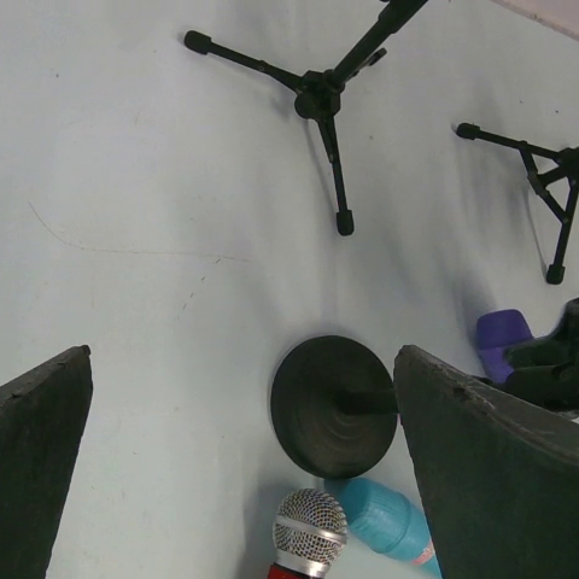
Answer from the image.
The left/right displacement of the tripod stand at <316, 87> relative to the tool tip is 6.1cm to the right.
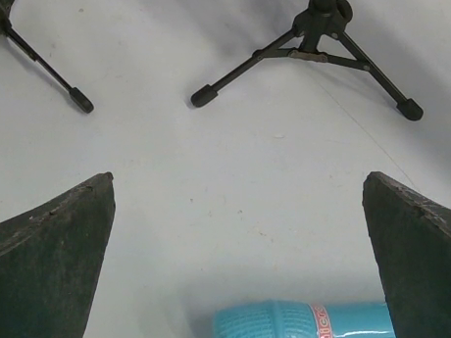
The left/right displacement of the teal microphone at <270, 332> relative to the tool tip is 1.7cm to the right.
